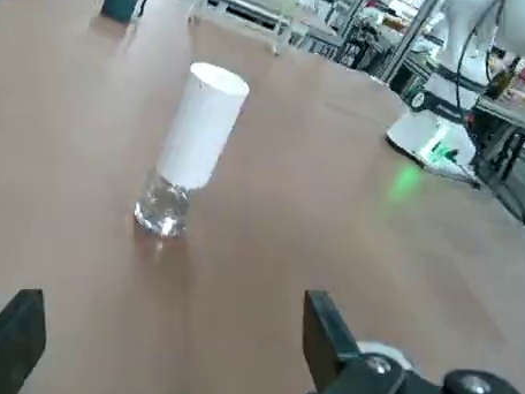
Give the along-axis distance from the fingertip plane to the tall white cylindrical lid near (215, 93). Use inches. 10.0
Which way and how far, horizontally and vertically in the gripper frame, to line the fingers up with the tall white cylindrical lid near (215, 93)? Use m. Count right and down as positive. (+0.017, -0.071)
